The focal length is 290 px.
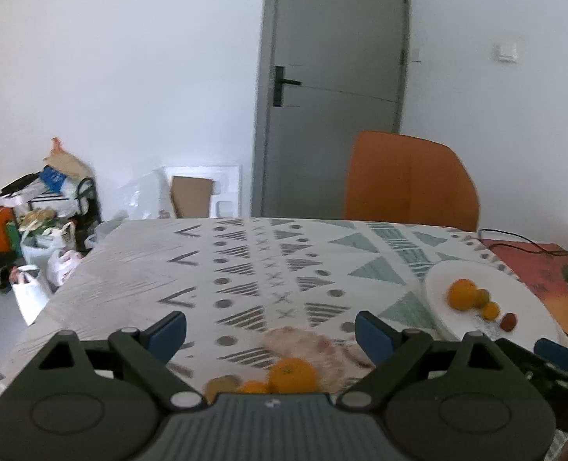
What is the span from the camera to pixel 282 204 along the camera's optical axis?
180.3 cm

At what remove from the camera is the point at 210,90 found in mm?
1470

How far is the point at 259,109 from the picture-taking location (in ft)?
5.06

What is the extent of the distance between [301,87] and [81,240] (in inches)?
61.58

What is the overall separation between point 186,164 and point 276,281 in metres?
1.47

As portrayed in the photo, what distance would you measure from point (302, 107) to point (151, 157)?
0.94 meters

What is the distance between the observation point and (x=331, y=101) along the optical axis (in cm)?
157.6

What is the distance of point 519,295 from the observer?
309 mm

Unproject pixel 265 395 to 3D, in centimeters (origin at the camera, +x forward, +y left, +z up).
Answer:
(5.9, 0.4, -3.8)

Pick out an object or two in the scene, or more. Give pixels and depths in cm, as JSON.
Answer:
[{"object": "table", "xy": [236, 258], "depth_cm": 39.3}]

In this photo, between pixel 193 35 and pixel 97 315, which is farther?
pixel 193 35

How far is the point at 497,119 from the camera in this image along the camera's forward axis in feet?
2.93

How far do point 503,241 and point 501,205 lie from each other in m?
0.51

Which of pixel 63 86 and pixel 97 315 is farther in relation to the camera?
pixel 63 86

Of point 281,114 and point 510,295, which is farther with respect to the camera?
point 281,114

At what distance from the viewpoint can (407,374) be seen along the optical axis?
0.07 metres

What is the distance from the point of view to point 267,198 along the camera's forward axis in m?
1.78

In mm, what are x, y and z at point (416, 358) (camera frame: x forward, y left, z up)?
(75, -40, -38)
